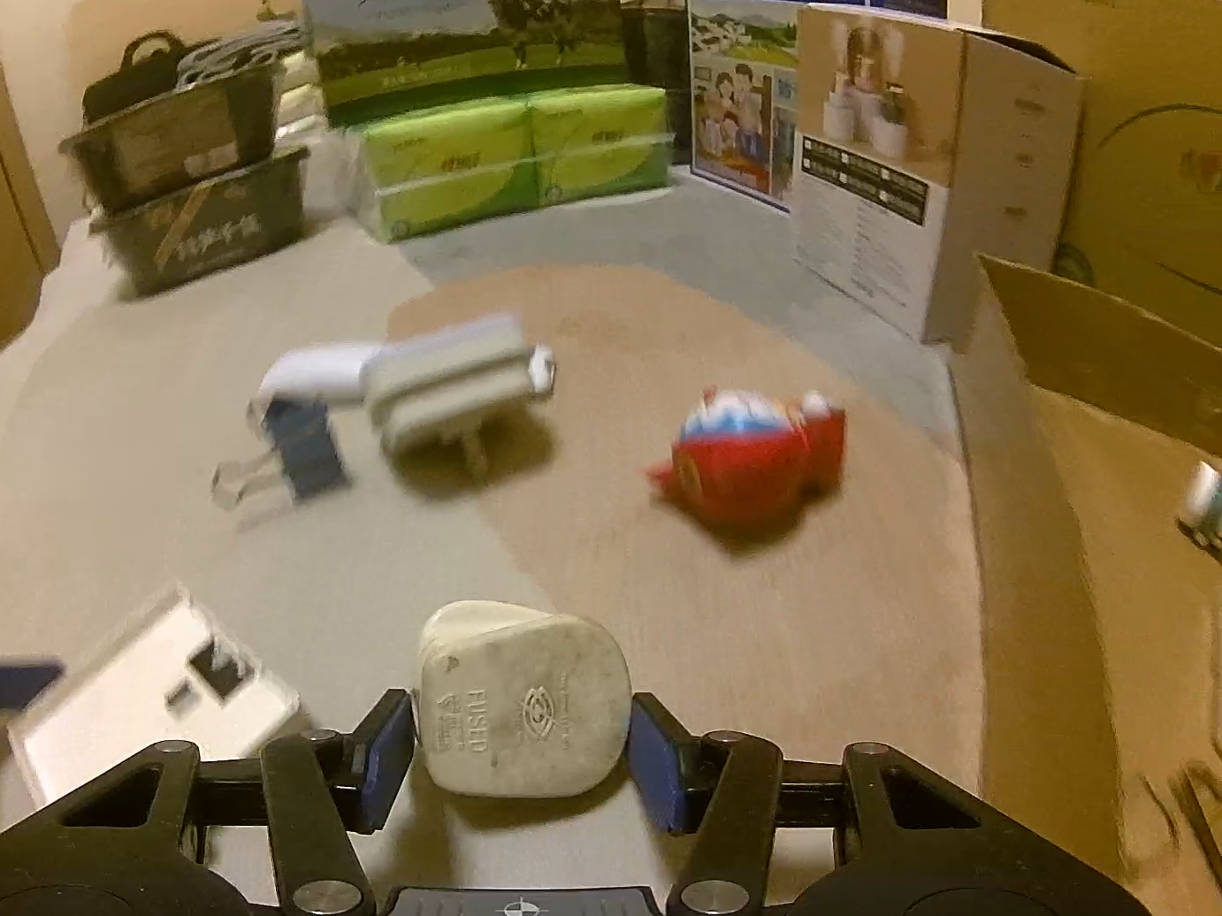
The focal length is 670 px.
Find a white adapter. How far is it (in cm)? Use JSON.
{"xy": [447, 401], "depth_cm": 22.3}
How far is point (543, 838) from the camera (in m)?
0.155
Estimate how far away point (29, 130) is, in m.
1.006
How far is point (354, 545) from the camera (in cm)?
23.6
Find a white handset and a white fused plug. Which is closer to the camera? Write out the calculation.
White handset: at (319, 370), depth ≈ 30.1 cm
White fused plug: at (524, 715), depth ≈ 13.0 cm
Compare the depths: 13.0 < 30.1
Answer: white fused plug
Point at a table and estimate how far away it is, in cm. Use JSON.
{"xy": [80, 432], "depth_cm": 33.1}
